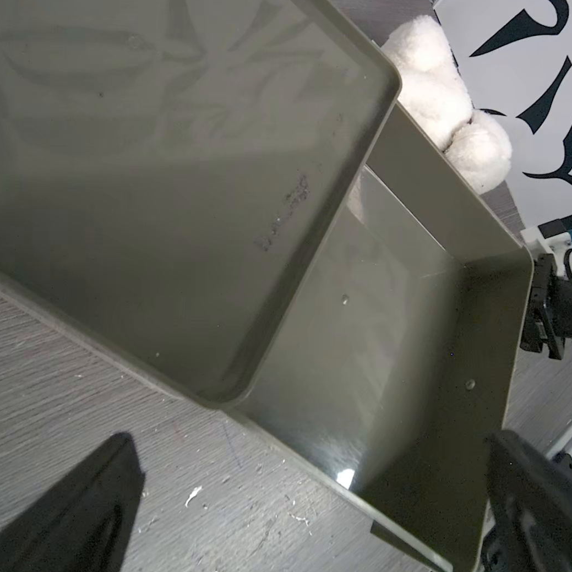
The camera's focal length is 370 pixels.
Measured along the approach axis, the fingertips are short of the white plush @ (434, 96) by 0.380 meters.
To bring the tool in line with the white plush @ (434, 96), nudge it right.
